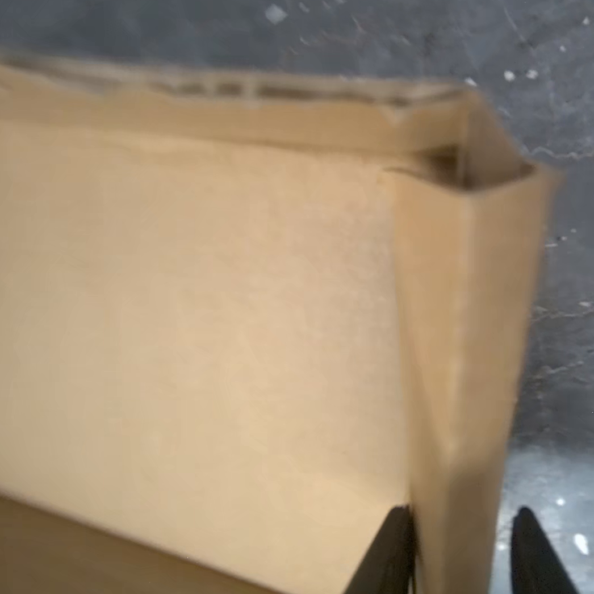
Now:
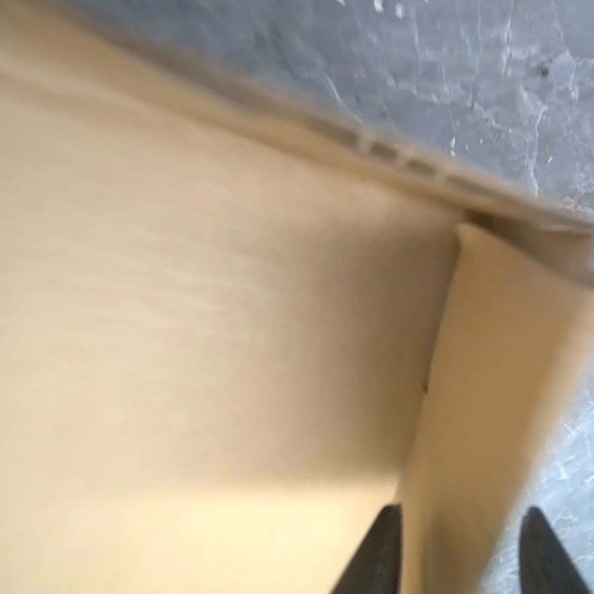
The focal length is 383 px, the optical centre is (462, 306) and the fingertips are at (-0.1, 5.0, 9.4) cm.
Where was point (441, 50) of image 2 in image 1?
[582, 98]
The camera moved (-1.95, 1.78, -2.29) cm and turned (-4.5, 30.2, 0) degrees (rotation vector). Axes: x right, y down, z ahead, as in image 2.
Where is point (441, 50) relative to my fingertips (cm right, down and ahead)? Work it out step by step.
Same point in image 1: (582, 98)
Lens distortion: small
Without the rotation = (582, 98) rotated by (4.5, -30.2, 0) degrees = (376, 62)
Shift in x = 376 − 441 = -65 px
Pixels from centre = 376 − 462 = -86 px
Depth = (focal length × move right − pixels from centre × move ahead) / shift = (383 × (-1.95) − (-86) × (-2.29)) / (-65) = (-746.85 − 196.94) / (-65) = -943.79 / (-65) = 14.5 cm
Right of the camera ≈ -0.8 cm
Down from the camera ≈ -9.1 cm
Offset = (right, down, depth) − fingertips = (-0.8, -9.1, 14.5) − (-0.1, 5.0, 9.4) = (-0.7, -14.1, 5.1) cm
Between the fingers? no
